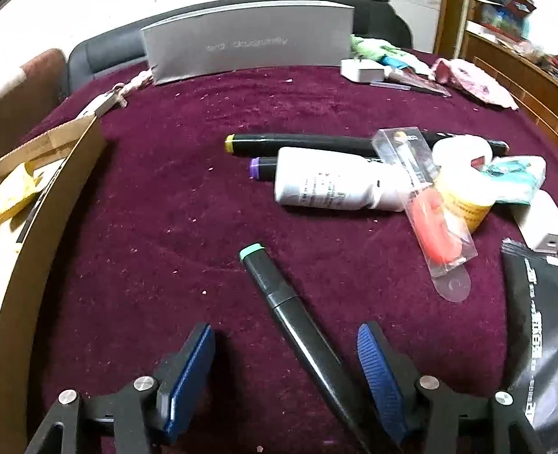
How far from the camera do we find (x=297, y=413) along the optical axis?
94 millimetres

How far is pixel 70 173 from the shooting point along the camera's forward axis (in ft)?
0.57

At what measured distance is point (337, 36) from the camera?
0.31m

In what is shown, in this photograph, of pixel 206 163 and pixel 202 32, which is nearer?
pixel 206 163

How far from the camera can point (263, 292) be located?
0.408ft

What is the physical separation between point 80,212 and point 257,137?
152 mm

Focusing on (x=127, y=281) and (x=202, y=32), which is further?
(x=202, y=32)

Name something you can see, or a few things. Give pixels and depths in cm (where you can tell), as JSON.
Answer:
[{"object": "yellow jar", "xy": [463, 197], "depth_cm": 13.0}, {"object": "open cardboard box", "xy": [12, 278]}, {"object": "clear blister pack", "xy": [436, 233]}, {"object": "white bottle", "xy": [328, 181], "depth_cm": 14.5}, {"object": "grey box", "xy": [247, 43], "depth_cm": 31.2}, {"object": "teal cap", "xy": [250, 250], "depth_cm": 13.8}]

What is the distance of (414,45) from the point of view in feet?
3.98

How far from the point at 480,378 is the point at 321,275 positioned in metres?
0.10

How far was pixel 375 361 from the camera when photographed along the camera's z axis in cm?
8.1

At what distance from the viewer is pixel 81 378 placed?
10.0 cm

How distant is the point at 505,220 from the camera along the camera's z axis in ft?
0.53

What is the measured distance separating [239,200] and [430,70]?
0.37 metres

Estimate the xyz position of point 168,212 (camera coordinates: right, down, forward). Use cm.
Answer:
(-7.2, -1.1, 17.2)

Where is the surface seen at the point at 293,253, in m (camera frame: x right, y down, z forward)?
(0.008, 0.014, 0.147)

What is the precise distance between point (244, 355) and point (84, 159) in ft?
0.71

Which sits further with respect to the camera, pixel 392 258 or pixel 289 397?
pixel 392 258
